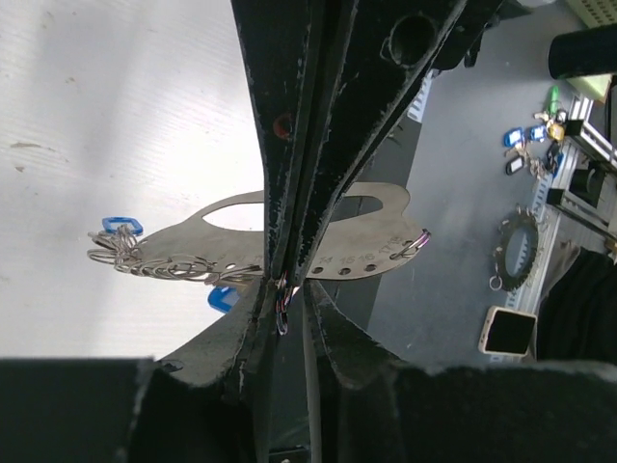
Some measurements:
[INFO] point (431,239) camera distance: 57.2 cm
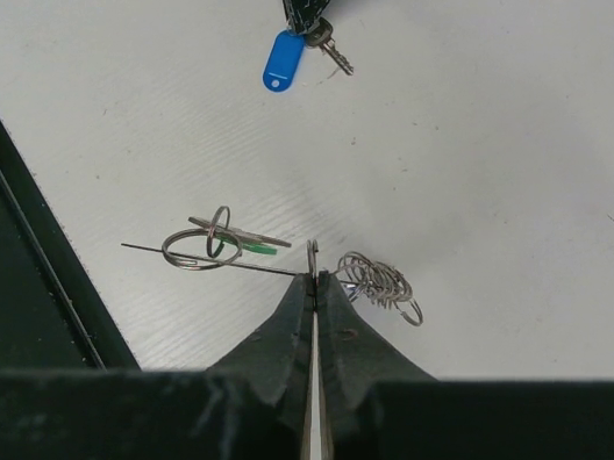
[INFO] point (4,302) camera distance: 36.7 cm
